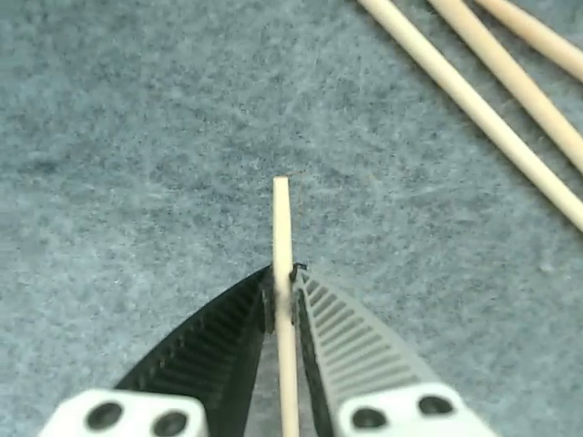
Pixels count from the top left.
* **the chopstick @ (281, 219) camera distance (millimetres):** 129
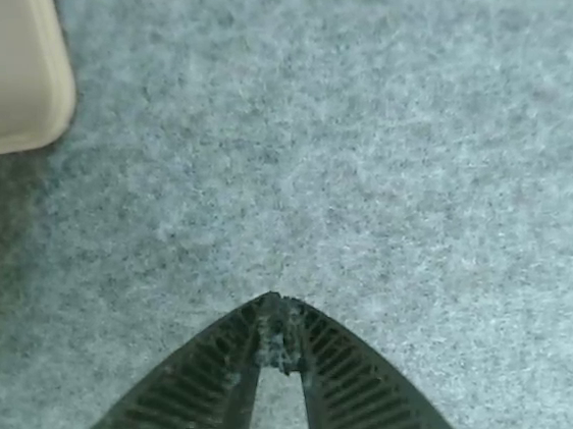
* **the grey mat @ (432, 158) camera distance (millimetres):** 141
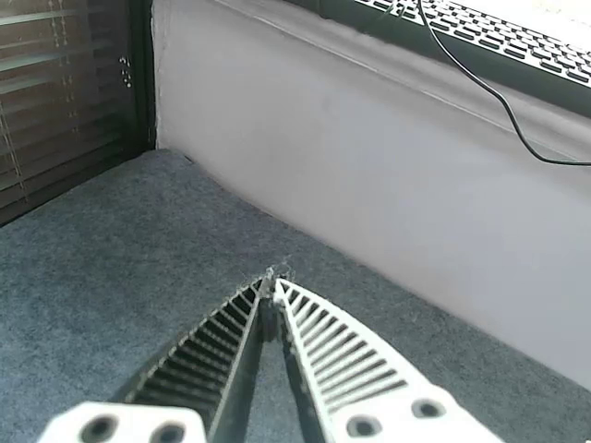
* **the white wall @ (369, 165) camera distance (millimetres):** 467
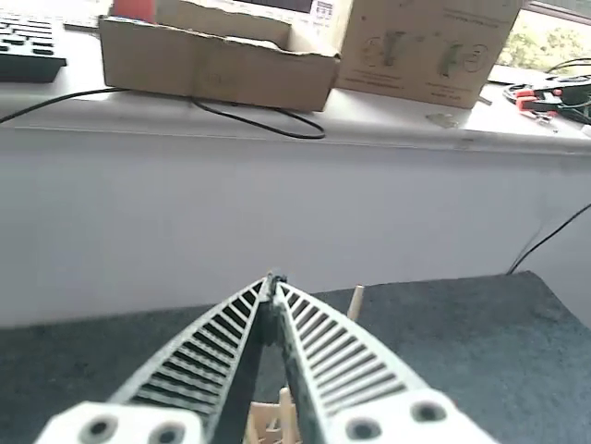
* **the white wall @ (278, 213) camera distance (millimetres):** 471
